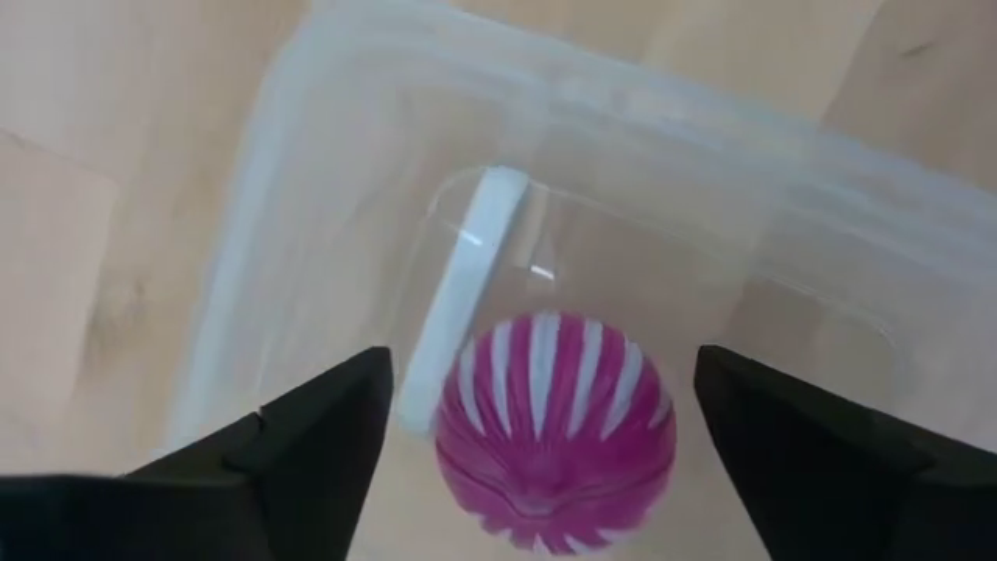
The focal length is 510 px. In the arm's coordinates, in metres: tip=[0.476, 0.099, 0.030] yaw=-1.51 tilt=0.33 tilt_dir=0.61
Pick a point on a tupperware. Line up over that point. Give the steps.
Tupperware: pixel (312, 203)
Going straight down, the gripper lands at: (549, 372)
Offset right in the picture ≈ -0.074 m
Offset up in the picture ≈ 0.041 m
Picture right, in the arm's axes = (cos(yaw), sin(yaw)) = (cos(-1.51), sin(-1.51)) = (0.061, -0.998)
Picture up, in the arm's axes = (-sin(yaw), cos(yaw)) = (0.998, 0.061)
Move = offset right × picture right + offset up × picture up = -0.074 × (0.061, -0.998) + 0.041 × (0.998, 0.061) = (0.036, 0.076) m
Goal = tip + move = (0.476, 0.099) + (0.036, 0.076) = (0.512, 0.175) m
Distance to move = √(0.036² + 0.076²) = 0.084 m
Lined up to begin with (within 0.02 m)? 0.084 ≥ 0.02, so no
